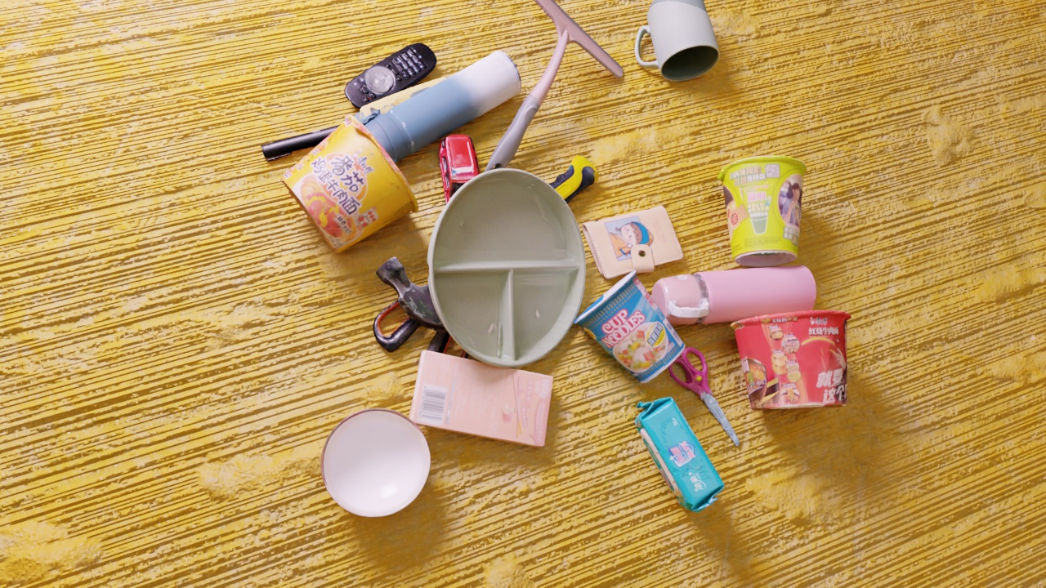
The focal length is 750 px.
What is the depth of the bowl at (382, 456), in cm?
81.1
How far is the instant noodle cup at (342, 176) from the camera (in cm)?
87.9
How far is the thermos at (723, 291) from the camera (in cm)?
93.5
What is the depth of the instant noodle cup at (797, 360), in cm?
89.4
